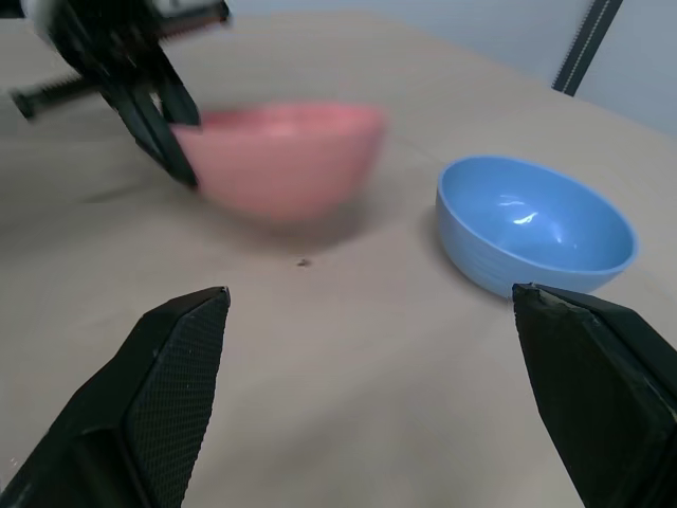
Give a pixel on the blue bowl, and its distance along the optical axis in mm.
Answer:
(534, 222), 328 mm

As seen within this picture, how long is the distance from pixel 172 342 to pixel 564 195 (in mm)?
328

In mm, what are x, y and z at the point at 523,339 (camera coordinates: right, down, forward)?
(44, 20, 95)

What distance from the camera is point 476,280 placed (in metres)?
0.28

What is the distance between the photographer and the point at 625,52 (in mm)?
888

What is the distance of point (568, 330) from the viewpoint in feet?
0.24

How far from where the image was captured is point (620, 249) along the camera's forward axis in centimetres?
26.9

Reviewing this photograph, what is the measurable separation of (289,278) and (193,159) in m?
0.09

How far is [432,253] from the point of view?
0.31 metres

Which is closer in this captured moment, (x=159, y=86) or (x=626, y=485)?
(x=626, y=485)

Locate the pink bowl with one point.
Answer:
(280,153)

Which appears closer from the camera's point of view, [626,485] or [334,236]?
[626,485]

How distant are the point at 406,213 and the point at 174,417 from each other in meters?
0.29

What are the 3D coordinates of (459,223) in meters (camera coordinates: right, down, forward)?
(0.078, -0.018, 0.258)

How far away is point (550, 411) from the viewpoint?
0.267 ft

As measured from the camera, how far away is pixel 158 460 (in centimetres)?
6.4

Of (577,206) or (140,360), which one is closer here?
(140,360)

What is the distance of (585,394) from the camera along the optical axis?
0.229 feet
